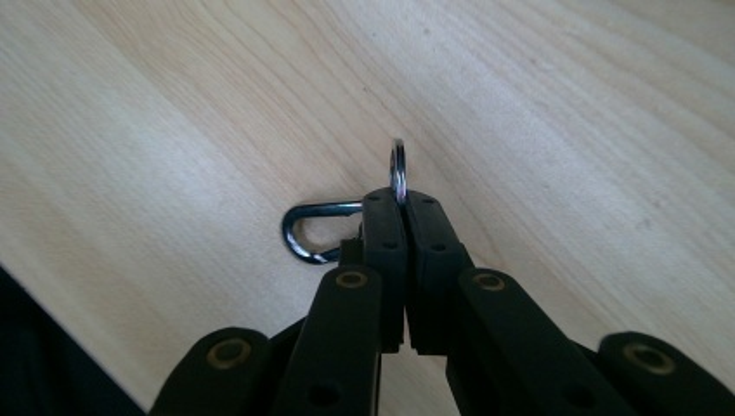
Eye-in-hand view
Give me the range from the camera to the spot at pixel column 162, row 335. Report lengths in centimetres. It's roughly 14 cm from the lens.
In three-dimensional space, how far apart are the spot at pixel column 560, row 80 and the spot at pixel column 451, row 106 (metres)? Around 0.04 m.
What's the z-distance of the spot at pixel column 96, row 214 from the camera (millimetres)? The spot at pixel column 96, row 214 sits about 143 mm away.
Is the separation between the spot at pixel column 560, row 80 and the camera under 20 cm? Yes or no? yes
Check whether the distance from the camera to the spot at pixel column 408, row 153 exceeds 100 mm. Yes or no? yes
